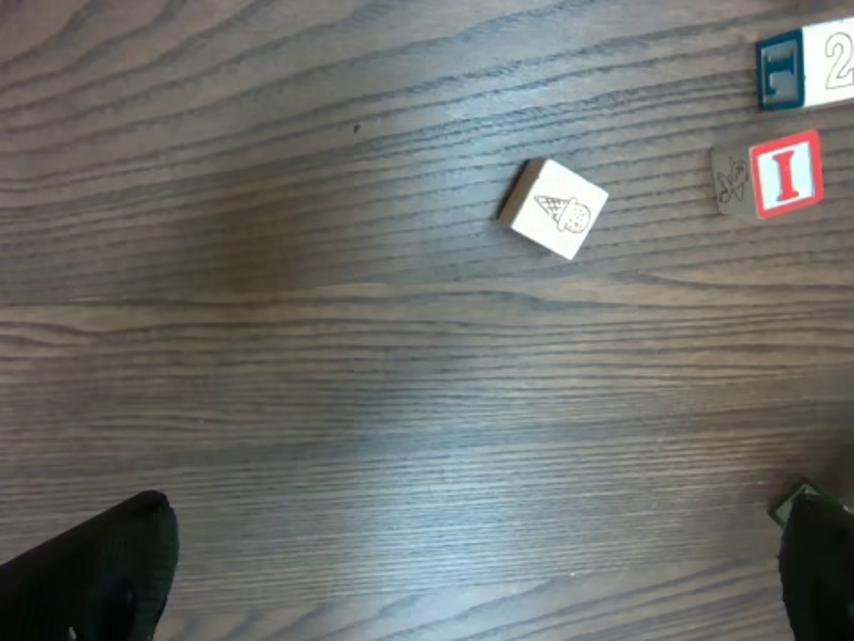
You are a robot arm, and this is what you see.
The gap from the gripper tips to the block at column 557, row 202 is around 15.8 cm.
